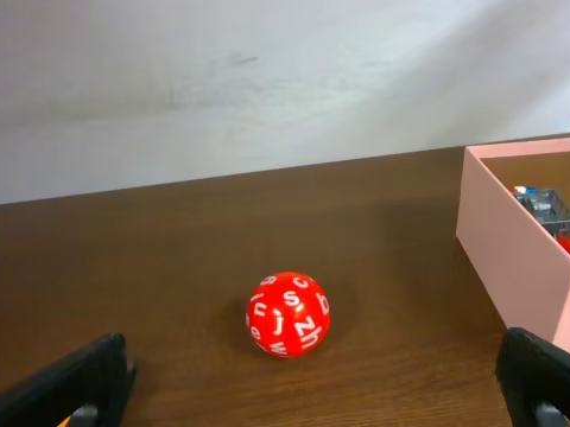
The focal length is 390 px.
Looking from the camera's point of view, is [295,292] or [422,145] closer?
[295,292]

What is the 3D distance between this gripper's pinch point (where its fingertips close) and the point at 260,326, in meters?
0.188

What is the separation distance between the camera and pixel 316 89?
57.6 cm

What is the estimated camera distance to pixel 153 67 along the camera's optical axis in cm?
55.9

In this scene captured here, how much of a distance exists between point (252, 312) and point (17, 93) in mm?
521

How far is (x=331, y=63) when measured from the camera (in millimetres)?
557

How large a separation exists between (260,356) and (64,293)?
9.56 inches

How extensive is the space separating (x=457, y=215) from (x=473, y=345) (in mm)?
159

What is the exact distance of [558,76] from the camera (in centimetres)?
56.7

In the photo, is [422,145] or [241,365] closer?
[241,365]

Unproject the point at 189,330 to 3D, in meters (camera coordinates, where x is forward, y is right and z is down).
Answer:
(0.348, -0.083, 0.103)

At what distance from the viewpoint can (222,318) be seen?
354 mm

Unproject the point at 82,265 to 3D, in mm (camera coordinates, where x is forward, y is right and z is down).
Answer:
(468, -234, 60)

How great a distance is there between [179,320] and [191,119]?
1.117ft

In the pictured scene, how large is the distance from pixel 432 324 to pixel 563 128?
516mm

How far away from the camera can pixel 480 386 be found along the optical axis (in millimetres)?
255

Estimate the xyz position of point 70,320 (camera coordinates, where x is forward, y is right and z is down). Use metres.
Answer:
(0.385, -0.204, 0.103)

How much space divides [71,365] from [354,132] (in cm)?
57.6

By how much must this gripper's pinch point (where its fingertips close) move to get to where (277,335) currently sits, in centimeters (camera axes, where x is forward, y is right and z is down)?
(17.7, -1.2, 5.1)

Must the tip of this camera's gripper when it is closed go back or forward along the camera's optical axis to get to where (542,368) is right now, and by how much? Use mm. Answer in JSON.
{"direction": "back", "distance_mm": 22}

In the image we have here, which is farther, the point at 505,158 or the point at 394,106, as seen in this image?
the point at 394,106

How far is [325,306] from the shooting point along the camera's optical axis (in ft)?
0.942

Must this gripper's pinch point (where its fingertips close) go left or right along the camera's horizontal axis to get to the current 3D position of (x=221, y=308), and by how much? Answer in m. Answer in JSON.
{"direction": "left", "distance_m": 0.066}

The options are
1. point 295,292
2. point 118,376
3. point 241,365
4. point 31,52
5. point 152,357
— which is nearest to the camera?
point 118,376

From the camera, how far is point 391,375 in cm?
27.4

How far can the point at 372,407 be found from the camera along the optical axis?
0.841 feet

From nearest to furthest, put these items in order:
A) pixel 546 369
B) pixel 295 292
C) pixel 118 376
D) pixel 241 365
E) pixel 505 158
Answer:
pixel 546 369, pixel 118 376, pixel 295 292, pixel 241 365, pixel 505 158
